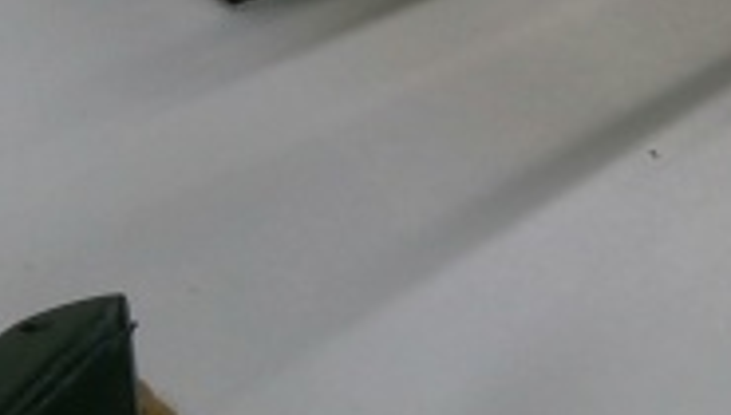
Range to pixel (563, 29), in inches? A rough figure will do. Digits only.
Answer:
9
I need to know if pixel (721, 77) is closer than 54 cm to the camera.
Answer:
Yes
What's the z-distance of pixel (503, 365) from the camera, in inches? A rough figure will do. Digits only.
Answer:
6
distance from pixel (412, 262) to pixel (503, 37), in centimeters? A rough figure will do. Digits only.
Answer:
8
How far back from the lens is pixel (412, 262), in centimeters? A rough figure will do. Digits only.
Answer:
17
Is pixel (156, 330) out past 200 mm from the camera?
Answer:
No
